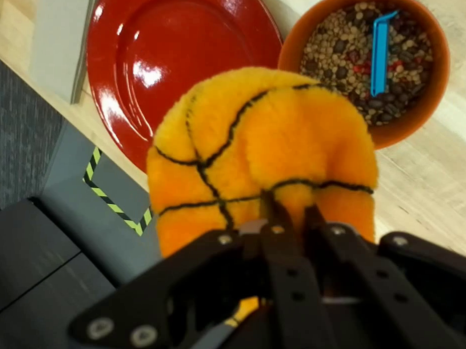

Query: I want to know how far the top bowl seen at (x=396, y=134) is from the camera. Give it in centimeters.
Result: 28.0
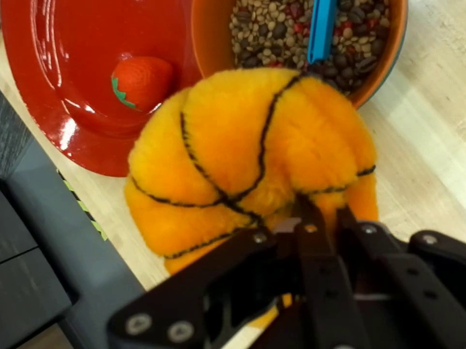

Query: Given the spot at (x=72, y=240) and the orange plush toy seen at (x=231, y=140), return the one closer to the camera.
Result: orange plush toy seen at (x=231, y=140)
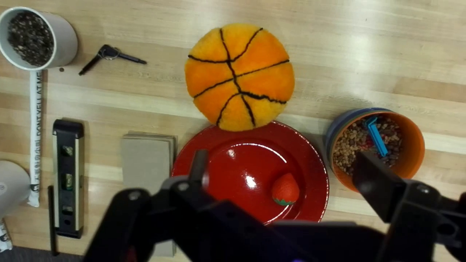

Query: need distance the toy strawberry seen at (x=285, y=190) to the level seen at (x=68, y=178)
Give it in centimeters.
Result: 35.9
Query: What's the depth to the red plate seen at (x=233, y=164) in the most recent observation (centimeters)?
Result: 43.5
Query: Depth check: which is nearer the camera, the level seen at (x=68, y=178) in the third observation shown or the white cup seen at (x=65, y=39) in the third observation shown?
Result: white cup
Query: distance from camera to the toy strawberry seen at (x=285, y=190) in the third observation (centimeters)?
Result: 41.5
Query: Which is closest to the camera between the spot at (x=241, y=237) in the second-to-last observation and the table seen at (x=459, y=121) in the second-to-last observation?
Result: spot at (x=241, y=237) in the second-to-last observation
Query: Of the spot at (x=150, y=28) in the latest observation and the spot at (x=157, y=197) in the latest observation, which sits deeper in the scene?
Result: spot at (x=150, y=28) in the latest observation
